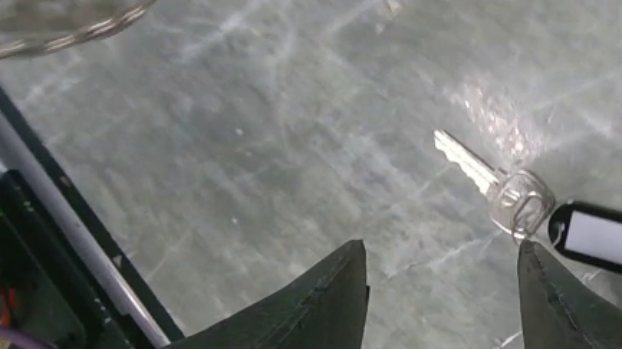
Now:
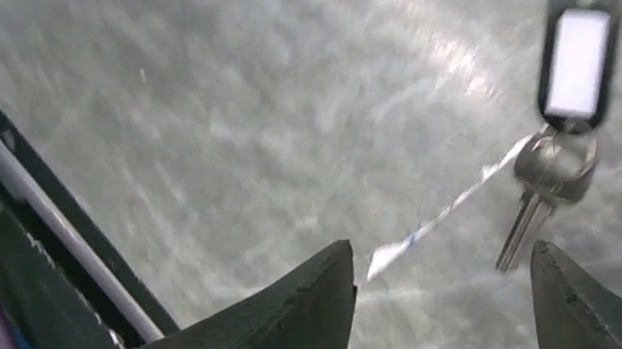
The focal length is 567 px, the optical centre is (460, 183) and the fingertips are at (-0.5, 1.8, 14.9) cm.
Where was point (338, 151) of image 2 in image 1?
[400, 294]
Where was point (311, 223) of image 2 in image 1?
out of view
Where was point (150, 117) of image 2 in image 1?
[239, 255]
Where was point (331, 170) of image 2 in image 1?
[394, 310]
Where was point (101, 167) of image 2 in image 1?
[195, 294]
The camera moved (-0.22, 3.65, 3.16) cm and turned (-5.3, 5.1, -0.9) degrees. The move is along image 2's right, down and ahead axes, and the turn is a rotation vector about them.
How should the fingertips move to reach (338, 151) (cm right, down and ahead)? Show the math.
Same point in image 1: (400, 294)
Lens distortion: small
Corrected for the turn = (400, 294) rotated by (5.3, -5.1, 0.9) degrees = (348, 240)
Parallax in y = 240 - 151 = 89 px
Pixels from centre = 240 - 183 = 57 px
Depth = (focal length · move down - pixels from centre · move ahead) / parallax = (567 · 3.65 - 57 · 3.16) / 89 = (2069.55 - 180.12) / 89 = 1889.43 / 89 = 21.2 cm
Right of the camera = (x - centre x) · depth / focal length = (338 - 460) · 21.2 / 567 = -4.6 cm
Down from the camera = (y - centre y) · depth / focal length = (151 - 183) · 21.2 / 567 = -1.2 cm
Offset = (right, down, depth) - fingertips = (-4.6, -1.2, 21.2) - (-0.5, 1.8, 14.9) = (-4.1, -3.0, 6.3) cm
Is that point where the fingertips would close? no
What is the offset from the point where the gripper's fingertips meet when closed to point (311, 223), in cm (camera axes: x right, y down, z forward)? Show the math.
Same point in image 1: out of view, so can't triangulate
Depth by eye ≈ 22.3 cm
Right of the camera = (x - centre x) · depth / focal length = (311 - 460) · 22.3 / 567 = -5.9 cm
Down from the camera = (y - centre y) · depth / focal length = (223 - 183) · 22.3 / 567 = 1.6 cm
Offset = (right, down, depth) - fingertips = (-5.9, 1.6, 22.3) - (-0.5, 1.8, 14.9) = (-5.4, -0.2, 7.4) cm
Is that point where the fingertips would close? no
